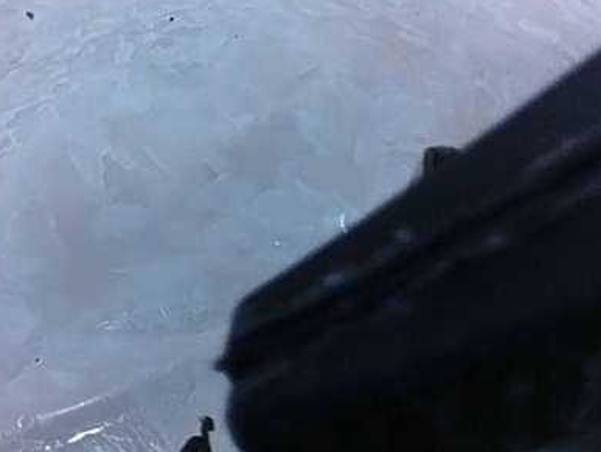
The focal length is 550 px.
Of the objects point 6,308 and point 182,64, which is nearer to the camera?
point 6,308

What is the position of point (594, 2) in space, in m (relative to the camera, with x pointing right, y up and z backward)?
(0.186, 0.137, -0.291)

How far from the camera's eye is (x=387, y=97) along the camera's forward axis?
213 mm

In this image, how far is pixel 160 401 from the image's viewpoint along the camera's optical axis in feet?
0.460

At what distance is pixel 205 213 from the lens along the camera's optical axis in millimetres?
173

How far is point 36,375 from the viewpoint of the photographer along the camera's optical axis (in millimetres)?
137

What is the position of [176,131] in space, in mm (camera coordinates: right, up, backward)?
(-44, 33, -189)

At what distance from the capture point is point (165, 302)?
15.6 cm

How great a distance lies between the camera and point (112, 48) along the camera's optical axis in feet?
0.680

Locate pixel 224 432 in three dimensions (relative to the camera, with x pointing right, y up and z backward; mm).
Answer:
(-20, -55, -138)

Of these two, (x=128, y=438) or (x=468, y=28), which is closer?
(x=128, y=438)

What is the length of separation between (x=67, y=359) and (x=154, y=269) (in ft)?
0.124

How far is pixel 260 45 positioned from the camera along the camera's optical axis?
0.219 meters

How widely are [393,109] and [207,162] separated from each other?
0.077 m

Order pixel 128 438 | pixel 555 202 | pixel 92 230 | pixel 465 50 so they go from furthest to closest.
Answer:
pixel 465 50
pixel 92 230
pixel 128 438
pixel 555 202

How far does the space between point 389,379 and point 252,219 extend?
14.1cm

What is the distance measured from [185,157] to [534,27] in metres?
0.199

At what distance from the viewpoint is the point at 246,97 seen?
0.663ft

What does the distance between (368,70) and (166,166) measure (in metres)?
0.094

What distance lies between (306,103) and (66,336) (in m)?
0.120

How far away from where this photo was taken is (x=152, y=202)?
0.172 meters

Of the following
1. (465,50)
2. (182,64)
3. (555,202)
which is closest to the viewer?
(555,202)
